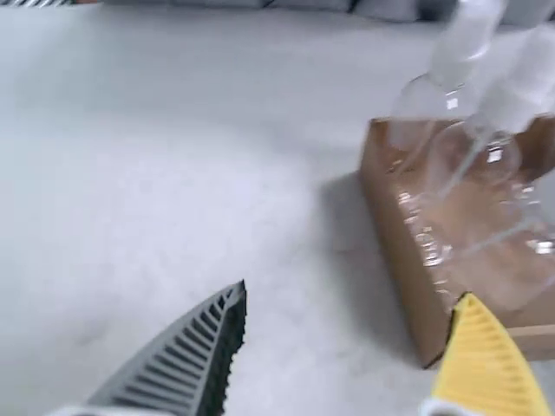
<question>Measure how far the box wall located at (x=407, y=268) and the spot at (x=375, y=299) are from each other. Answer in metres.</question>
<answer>0.027 metres</answer>
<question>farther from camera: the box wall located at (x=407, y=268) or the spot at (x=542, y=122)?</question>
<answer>the spot at (x=542, y=122)</answer>
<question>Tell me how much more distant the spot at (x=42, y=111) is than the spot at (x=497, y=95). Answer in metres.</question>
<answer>0.144 metres</answer>
